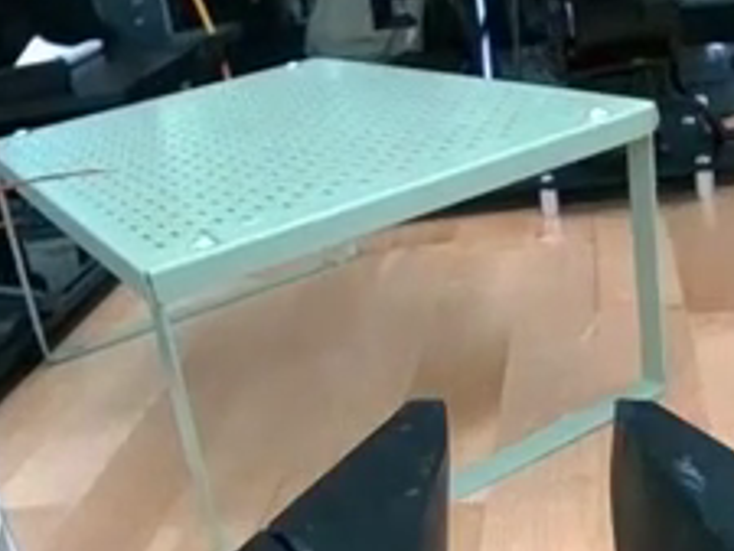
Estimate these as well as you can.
* **closer one (the spot at pixel column 432, row 389, the spot at pixel column 667, row 451):** the spot at pixel column 667, row 451
* **distance between the spot at pixel column 415, row 301 and the spot at pixel column 158, row 187:** 8.8in
* **camera depth of the spot at pixel column 158, row 187:** 17.7in
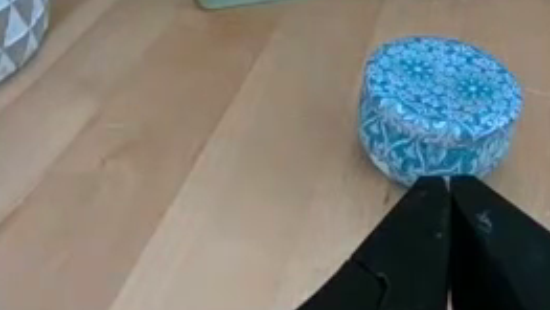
* **closer one (the spot at pixel column 176, row 181, the spot at pixel column 44, row 17):** the spot at pixel column 176, row 181
* **distance between the spot at pixel column 433, row 256 and the spot at pixel column 379, row 124:** 7.0in
* **camera depth of the spot at pixel column 42, row 156:** 10.6in
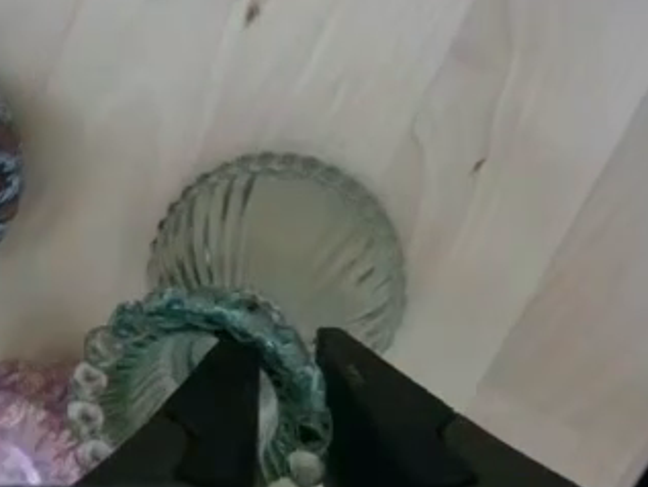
* **distance between the spot at pixel column 285, row 152 and the spot at pixel column 595, row 477:** 4.7in
* **camera depth of the spot at pixel column 358, row 144:** 6.8in
